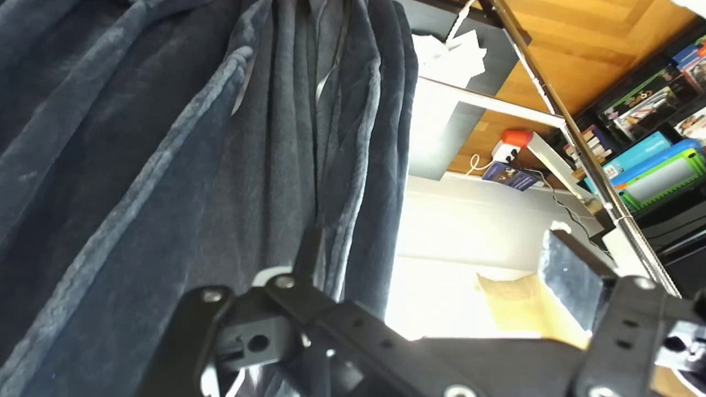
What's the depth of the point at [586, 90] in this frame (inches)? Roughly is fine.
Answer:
68 inches
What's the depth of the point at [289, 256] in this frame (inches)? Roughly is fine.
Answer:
16 inches
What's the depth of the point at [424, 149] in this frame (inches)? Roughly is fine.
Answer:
51 inches
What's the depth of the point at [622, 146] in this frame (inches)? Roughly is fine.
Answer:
64 inches
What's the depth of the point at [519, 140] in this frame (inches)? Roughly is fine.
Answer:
73 inches
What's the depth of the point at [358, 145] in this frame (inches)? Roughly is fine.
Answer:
17 inches
